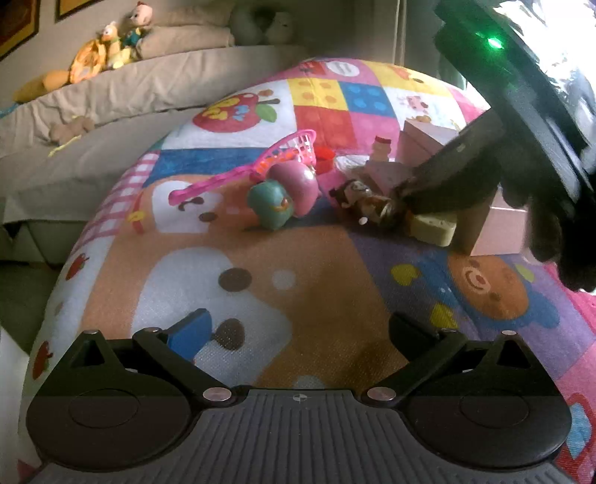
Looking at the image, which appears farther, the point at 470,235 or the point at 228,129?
the point at 228,129

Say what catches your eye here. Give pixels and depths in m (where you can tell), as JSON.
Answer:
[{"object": "pink box", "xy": [499, 227], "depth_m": 0.191}, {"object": "small doll", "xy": [354, 194], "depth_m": 0.233}, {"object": "colourful play mat", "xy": [298, 268], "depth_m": 0.192}, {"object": "pale yellow block", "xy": [434, 225], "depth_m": 0.198}, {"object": "pink round toy", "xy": [298, 182], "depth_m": 0.220}, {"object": "pink net scoop", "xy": [260, 164]}]

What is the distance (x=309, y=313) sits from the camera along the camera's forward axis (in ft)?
0.534

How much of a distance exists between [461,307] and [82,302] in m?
0.260

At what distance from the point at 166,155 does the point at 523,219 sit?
0.420m

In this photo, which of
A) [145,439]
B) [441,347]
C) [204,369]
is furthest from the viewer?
[204,369]

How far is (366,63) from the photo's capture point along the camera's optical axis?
546 mm

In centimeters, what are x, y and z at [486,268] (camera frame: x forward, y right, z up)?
(19.9, 16.1, -1.9)

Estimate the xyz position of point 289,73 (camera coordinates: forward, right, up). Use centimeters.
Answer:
(47.8, -1.8, 34.2)

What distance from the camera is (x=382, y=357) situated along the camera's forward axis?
13.9 cm

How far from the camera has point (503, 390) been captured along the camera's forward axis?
0.165ft

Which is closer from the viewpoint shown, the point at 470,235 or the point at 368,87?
the point at 470,235

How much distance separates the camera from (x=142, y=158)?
0.322 m

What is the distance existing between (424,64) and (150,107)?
122.6 cm

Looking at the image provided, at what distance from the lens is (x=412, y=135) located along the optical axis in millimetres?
303

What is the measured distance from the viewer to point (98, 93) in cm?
93.6

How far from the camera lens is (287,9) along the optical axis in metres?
0.956
